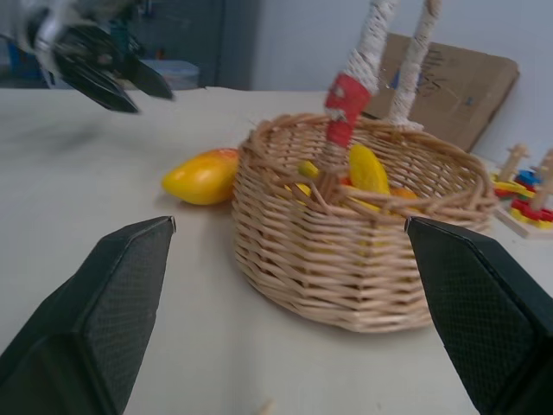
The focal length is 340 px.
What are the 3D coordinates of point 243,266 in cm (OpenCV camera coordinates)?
(-2.1, 4.5, 25.6)

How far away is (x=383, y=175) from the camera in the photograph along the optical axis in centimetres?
29.0

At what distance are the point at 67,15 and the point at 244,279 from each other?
28.3 cm

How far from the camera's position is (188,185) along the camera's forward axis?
31.0cm

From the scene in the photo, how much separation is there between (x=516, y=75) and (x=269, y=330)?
68.8 cm

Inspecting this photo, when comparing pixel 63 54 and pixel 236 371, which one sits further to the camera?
pixel 63 54

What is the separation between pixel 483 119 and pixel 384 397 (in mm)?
607

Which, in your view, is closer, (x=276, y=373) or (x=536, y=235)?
(x=276, y=373)

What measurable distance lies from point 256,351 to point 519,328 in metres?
0.178

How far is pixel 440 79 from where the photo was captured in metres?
0.682

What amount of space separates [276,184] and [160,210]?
6.74 inches

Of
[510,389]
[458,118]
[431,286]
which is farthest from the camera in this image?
[458,118]

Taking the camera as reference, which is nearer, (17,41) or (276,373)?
(276,373)

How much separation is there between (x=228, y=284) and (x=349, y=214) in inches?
4.60

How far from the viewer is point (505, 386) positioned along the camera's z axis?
6.0 cm

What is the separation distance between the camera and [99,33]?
318mm

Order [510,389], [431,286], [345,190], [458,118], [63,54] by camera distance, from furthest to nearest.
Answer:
[458,118]
[63,54]
[345,190]
[431,286]
[510,389]

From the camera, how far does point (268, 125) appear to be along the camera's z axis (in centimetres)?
29.3

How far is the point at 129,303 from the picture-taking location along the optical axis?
0.227 feet

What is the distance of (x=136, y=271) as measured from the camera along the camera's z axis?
0.074 m

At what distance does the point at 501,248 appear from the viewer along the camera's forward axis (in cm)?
7.1

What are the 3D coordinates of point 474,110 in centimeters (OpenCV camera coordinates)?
(38.3, -18.2, 63.9)

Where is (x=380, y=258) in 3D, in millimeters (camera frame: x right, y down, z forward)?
(63, 30, 197)
